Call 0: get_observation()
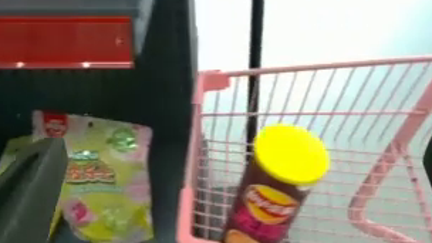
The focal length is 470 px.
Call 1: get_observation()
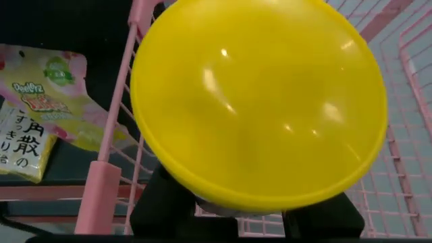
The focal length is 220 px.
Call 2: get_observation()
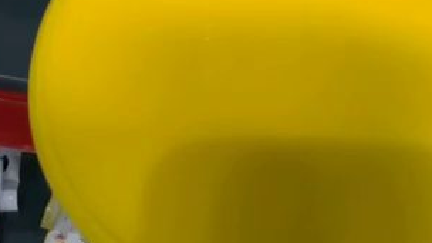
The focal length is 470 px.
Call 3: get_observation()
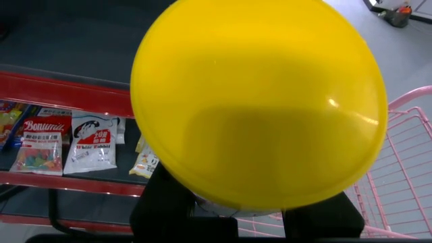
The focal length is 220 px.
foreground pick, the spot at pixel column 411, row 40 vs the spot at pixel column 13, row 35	the spot at pixel column 13, row 35
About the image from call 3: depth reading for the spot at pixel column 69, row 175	0.6 m
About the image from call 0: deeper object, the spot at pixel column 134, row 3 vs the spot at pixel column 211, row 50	the spot at pixel column 211, row 50
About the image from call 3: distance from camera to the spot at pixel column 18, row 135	0.6 m
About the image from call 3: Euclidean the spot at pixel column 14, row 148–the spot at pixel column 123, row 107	0.5 m
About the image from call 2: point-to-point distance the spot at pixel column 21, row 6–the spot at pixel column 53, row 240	0.4 m
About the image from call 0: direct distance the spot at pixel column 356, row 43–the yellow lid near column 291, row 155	1.8 m
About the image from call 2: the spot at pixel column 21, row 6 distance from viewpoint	0.3 m
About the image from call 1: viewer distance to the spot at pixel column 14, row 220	0.8 m
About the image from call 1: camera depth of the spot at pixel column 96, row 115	0.3 m
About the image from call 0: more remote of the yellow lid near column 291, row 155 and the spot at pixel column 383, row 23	the spot at pixel column 383, row 23
